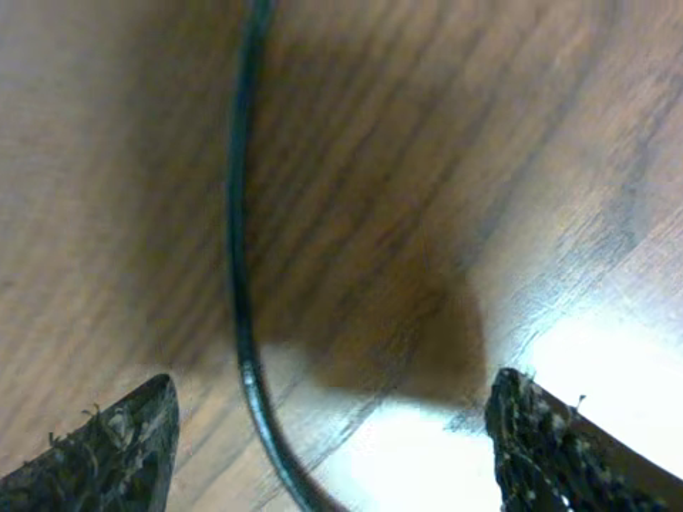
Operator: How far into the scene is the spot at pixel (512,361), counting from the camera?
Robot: Around 0.10 metres.
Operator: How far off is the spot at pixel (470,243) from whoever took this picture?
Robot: I'd estimate 0.10 metres.
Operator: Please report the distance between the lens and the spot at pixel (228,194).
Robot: The depth is 0.11 metres.
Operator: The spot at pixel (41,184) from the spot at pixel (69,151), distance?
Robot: Best guess: 0.01 metres.
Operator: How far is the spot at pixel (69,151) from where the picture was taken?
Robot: It's about 0.11 metres away.
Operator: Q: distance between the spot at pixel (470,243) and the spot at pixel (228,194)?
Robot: Straight line: 0.06 metres.
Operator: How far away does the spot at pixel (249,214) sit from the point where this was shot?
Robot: I'd say 0.11 metres.
